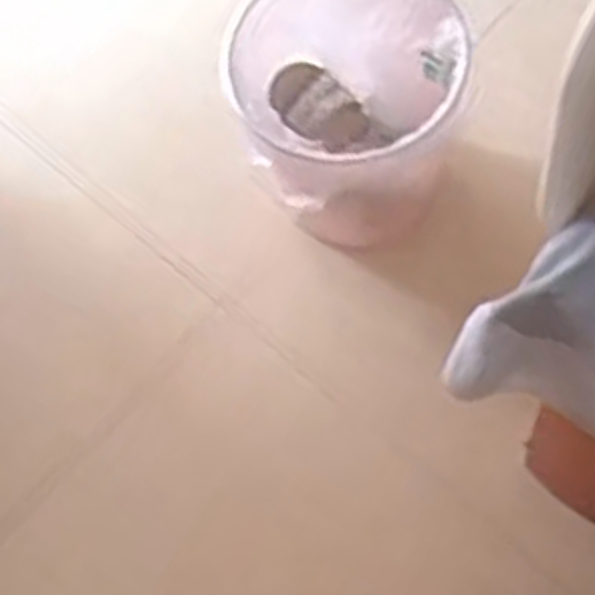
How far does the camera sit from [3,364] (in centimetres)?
153.9

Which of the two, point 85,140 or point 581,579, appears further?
point 85,140

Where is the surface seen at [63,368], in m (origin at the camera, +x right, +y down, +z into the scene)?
(-0.279, 0.085, 1.530)

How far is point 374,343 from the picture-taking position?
1461 millimetres

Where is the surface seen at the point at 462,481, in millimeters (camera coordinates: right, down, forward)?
(182, 202, 1380)

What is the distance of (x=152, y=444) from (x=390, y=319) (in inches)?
12.19

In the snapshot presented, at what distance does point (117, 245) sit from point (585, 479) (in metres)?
0.625

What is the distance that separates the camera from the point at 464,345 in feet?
3.537

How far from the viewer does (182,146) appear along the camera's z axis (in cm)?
154.9

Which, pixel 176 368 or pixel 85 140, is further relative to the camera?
pixel 85 140

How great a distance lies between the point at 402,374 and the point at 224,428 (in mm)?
210

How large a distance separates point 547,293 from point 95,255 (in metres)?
0.741

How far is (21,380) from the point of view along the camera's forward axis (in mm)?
1530

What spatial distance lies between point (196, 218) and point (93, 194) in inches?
5.43

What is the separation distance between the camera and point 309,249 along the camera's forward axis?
1.513m

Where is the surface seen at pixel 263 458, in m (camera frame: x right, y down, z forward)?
(-0.038, 0.179, 1.402)

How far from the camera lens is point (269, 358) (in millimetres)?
1461

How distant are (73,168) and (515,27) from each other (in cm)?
57.9

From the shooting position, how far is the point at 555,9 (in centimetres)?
162.7

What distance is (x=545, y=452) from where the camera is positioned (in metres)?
1.366

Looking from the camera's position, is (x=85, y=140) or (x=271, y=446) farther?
(x=85, y=140)
